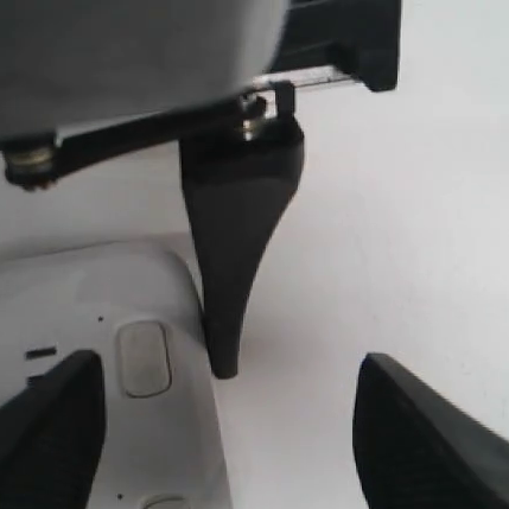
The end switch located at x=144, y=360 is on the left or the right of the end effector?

My answer: left.

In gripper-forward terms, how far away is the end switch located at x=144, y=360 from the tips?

3.1 centimetres or so.

